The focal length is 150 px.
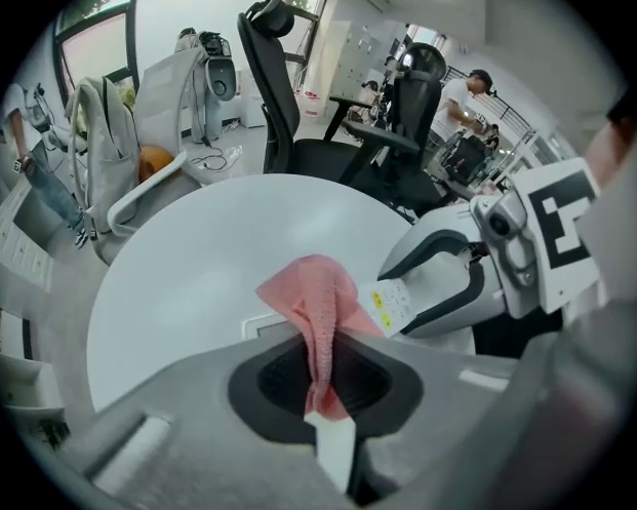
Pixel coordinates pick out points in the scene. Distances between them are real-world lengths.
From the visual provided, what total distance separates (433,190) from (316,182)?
94.1 centimetres

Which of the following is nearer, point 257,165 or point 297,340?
point 297,340

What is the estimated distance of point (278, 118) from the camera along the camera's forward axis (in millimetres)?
384

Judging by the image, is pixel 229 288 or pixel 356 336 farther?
pixel 229 288

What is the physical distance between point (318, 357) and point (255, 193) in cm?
21.1

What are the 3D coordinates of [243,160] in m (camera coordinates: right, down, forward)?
(-0.735, -0.924, 1.293)

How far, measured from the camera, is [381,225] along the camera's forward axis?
0.23 m

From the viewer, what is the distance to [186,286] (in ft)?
0.42

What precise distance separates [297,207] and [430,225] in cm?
16.2

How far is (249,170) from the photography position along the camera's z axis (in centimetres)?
123.9

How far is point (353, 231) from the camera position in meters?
0.21

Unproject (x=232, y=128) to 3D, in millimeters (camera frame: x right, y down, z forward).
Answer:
(-1147, -1673, 1555)

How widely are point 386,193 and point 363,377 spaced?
82.5 cm

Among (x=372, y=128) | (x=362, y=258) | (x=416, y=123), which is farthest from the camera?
(x=416, y=123)

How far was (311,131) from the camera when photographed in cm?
176.9

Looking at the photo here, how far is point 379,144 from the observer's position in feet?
1.19

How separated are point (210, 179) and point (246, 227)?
559 mm

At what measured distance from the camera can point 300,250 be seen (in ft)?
0.58

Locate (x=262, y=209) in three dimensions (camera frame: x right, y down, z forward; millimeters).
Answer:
(-74, -59, 193)

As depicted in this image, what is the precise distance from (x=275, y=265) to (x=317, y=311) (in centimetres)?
8.3

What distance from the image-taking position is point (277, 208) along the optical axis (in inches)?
7.88

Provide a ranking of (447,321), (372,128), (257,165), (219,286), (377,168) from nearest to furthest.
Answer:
(447,321) < (219,286) < (372,128) < (377,168) < (257,165)

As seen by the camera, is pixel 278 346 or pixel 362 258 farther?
pixel 362 258
